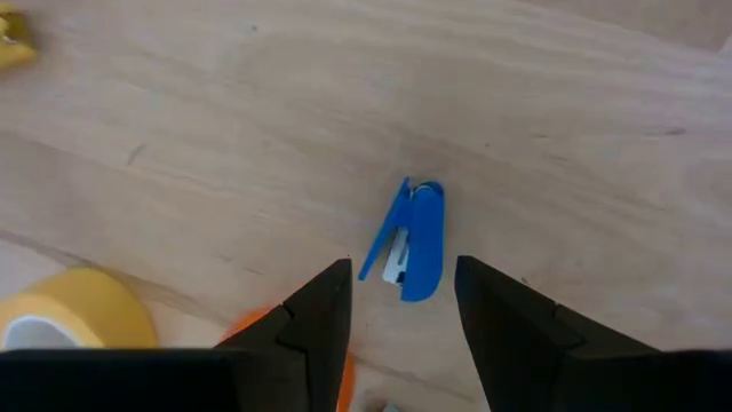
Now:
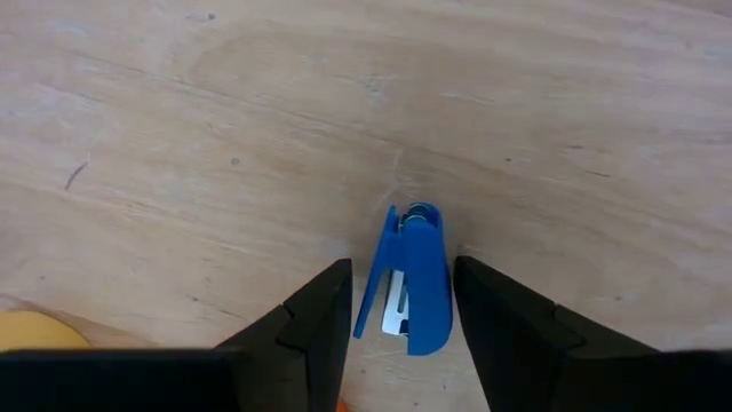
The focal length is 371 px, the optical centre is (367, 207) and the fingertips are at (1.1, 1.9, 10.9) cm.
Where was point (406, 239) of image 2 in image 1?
[414, 204]
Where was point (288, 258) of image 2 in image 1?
[308, 224]
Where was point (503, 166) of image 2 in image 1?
[483, 151]
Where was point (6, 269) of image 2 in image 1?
[74, 232]
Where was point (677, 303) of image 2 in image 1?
[625, 268]
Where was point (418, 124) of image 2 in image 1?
[416, 116]
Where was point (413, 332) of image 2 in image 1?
[407, 283]
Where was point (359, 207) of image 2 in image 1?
[366, 183]
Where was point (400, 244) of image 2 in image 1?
[410, 207]
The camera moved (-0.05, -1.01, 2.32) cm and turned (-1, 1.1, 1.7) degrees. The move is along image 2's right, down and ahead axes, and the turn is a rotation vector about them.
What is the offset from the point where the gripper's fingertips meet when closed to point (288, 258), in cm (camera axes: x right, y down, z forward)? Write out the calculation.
In image 1: (308, 224)
Lens distortion: small
Corrected for the turn = (308, 224) rotated by (1, -1.1, -1.7) degrees = (301, 219)
Disparity in y = 219 - 258 = -39 px
Pixels from centre = 219 - 207 = 12 px
Depth = (focal length · move down - pixels from centre · move ahead) / disparity = (371 · (-1.01) - 12 · 2.32) / (-39) = (-374.71 - 27.84) / (-39) = -402.55 / (-39) = 10.3 cm
Right of the camera = (x - centre x) · depth / focal length = (288 - 367) · 10.3 / 371 = -2.2 cm
Down from the camera = (y - centre y) · depth / focal length = (258 - 207) · 10.3 / 371 = 1.4 cm
Offset = (right, down, depth) - fingertips = (-2.2, 1.4, 10.3) - (1.1, 1.9, 10.9) = (-3.3, -0.5, -0.6) cm
Between the fingers? maybe
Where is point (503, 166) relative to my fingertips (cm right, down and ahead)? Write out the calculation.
In image 1: (483, 151)
Lens distortion: small
Corrected for the turn = (483, 151) rotated by (1, -1.1, -1.7) degrees = (474, 141)
Disparity in x = 474 - 503 = -29 px
Pixels from centre = 474 - 367 = 107 px
Depth = (focal length · move right - pixels from centre · move ahead) / disparity = (371 · (-0.05) - 107 · 2.32) / (-29) = (-18.55 - 248.24) / (-29) = -266.79 / (-29) = 9.2 cm
Right of the camera = (x - centre x) · depth / focal length = (503 - 367) · 9.2 / 371 = 3.4 cm
Down from the camera = (y - centre y) · depth / focal length = (166 - 207) · 9.2 / 371 = -1.0 cm
Offset = (right, down, depth) - fingertips = (3.4, -1.0, 9.2) - (1.1, 1.9, 10.9) = (2.3, -2.9, -1.7) cm
Between the fingers? no
